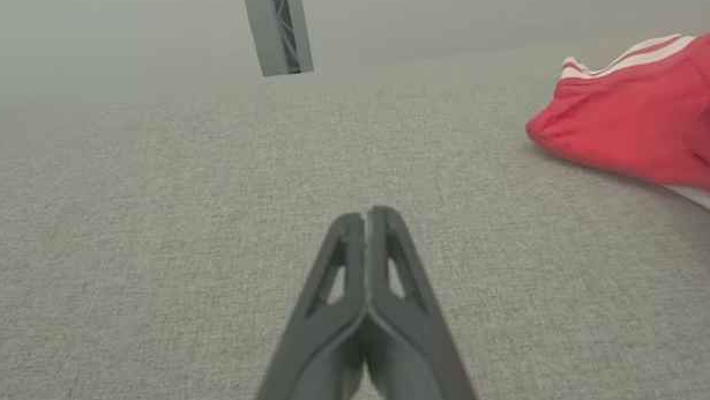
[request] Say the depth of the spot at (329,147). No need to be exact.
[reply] 0.32m
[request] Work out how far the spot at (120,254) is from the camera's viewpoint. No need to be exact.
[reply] 0.27m
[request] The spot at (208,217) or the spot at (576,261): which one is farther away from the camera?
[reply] the spot at (208,217)
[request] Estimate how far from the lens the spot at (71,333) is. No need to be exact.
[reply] 0.24m
